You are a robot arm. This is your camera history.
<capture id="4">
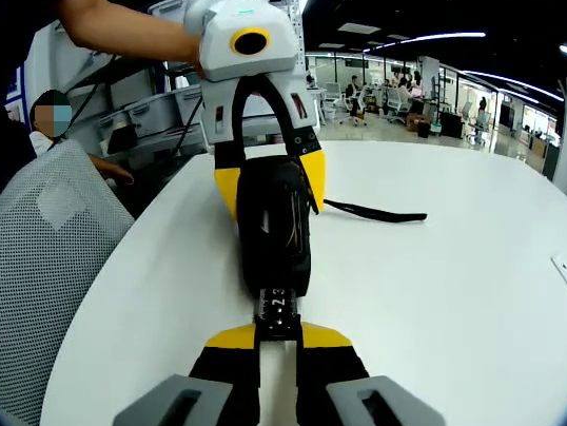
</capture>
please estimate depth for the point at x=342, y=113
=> 4.21 m
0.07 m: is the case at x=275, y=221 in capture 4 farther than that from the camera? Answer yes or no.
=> Yes
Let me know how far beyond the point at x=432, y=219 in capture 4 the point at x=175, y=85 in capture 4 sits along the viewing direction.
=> 2.10 m
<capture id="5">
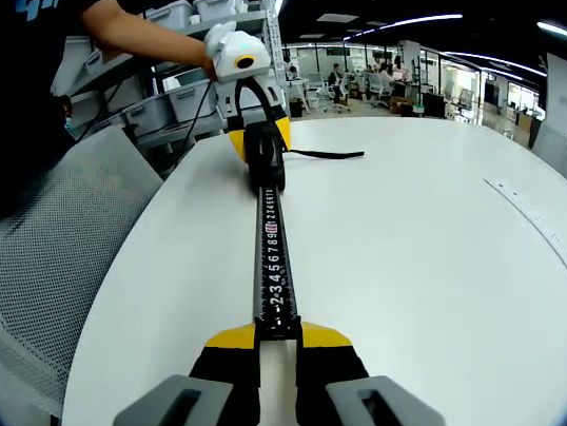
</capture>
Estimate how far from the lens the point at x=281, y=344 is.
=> 0.13 m
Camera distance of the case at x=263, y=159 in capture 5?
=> 0.26 m
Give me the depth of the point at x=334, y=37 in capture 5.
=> 4.65 m
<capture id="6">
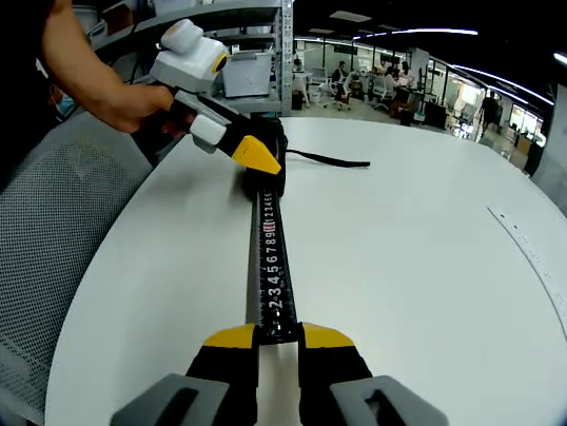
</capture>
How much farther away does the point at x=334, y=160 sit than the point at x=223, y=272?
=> 0.16 m
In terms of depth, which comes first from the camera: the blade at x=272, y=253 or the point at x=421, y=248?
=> The blade at x=272, y=253
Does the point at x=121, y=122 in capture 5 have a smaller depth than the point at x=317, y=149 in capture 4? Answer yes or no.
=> No
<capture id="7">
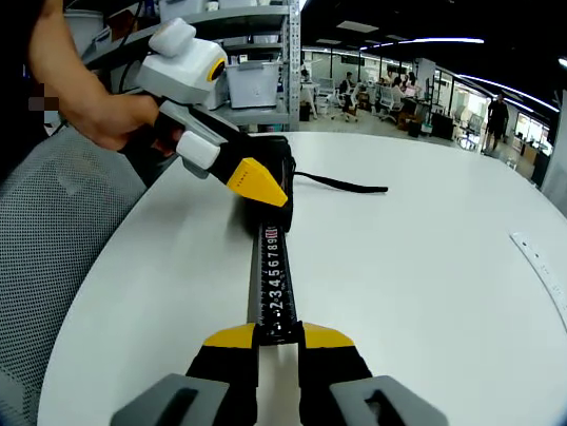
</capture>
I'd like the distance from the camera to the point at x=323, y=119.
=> 4.06 m
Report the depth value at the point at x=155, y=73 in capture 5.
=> 1.83 m
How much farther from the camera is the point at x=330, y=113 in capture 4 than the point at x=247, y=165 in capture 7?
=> 3.83 m
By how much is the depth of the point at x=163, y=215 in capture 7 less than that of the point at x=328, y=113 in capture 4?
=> 3.75 m
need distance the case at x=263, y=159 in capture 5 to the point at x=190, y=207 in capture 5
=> 0.12 m
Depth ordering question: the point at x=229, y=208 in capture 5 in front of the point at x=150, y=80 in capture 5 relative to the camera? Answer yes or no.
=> Yes
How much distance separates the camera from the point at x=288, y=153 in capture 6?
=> 0.38 m
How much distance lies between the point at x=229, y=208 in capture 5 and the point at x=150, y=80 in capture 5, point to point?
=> 2.72 m
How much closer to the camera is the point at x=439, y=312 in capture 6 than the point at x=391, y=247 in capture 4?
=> 0.05 m
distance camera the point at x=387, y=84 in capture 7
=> 4.33 m
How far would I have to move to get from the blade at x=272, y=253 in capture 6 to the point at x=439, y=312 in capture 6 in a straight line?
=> 0.15 m
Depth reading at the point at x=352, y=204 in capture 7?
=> 0.27 m
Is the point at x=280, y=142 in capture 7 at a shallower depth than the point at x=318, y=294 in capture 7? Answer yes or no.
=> No
